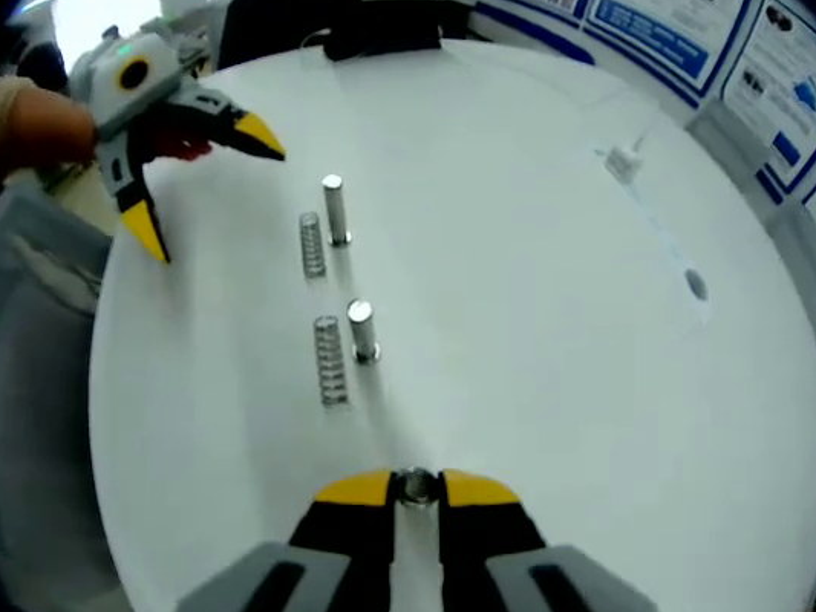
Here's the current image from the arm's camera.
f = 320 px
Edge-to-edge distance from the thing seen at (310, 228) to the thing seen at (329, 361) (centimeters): 3.2
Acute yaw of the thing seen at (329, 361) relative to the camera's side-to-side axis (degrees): 78
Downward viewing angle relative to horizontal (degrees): 61
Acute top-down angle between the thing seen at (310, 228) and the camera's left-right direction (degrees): 75
